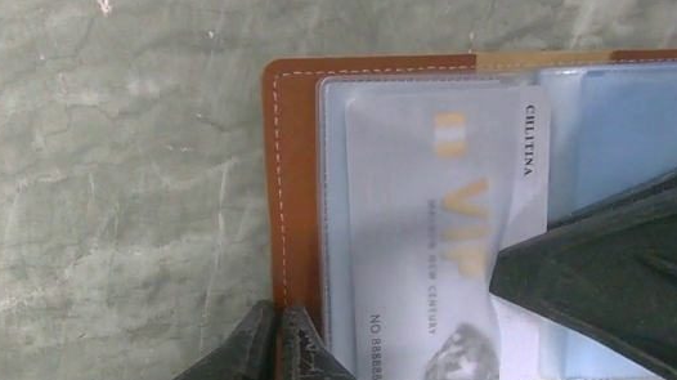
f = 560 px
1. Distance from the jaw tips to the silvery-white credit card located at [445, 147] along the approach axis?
around 3.1 cm
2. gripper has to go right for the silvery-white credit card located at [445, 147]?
yes
